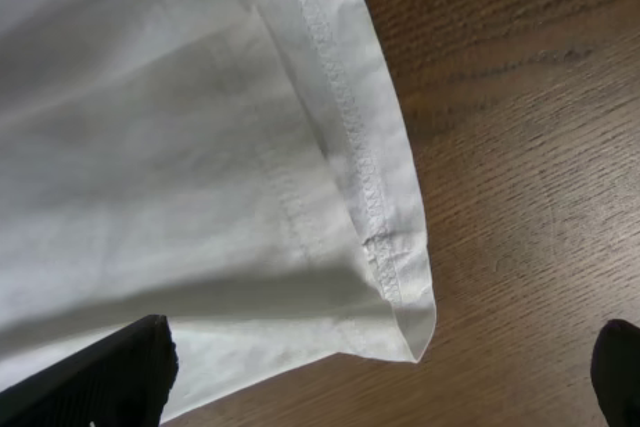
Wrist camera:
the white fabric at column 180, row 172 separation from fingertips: 4 in
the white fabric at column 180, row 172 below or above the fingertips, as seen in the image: above
